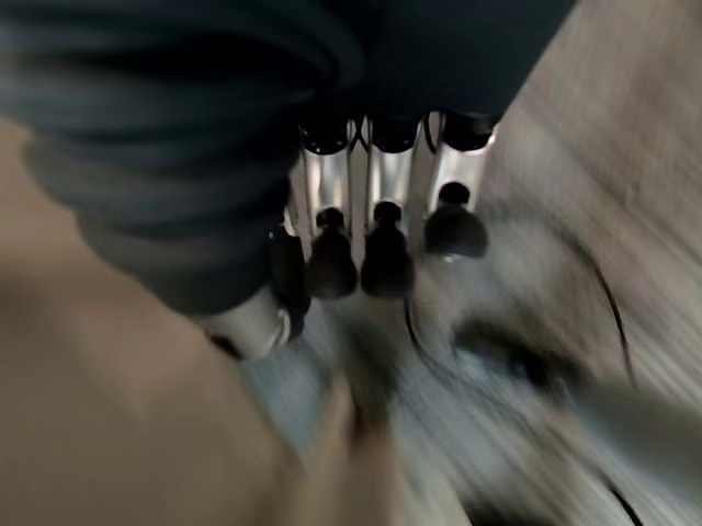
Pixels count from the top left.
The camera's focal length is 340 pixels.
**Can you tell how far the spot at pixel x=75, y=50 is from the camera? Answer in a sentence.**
The estimated depth of the spot at pixel x=75, y=50 from the camera is 51 millimeters.

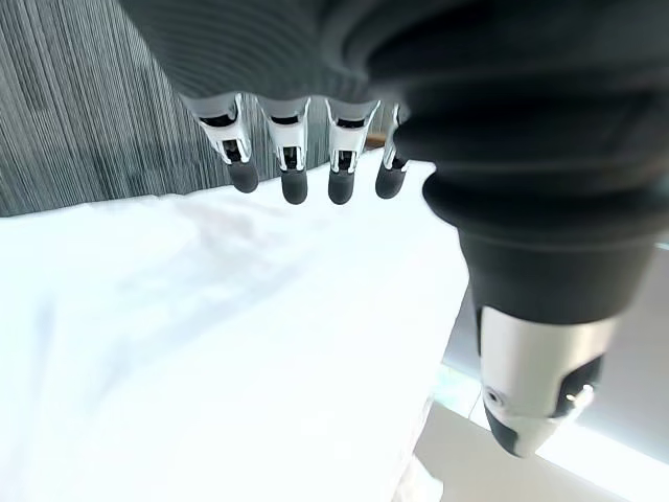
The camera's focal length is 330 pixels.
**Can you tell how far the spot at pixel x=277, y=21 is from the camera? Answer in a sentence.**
The estimated depth of the spot at pixel x=277, y=21 from the camera is 61 millimeters.

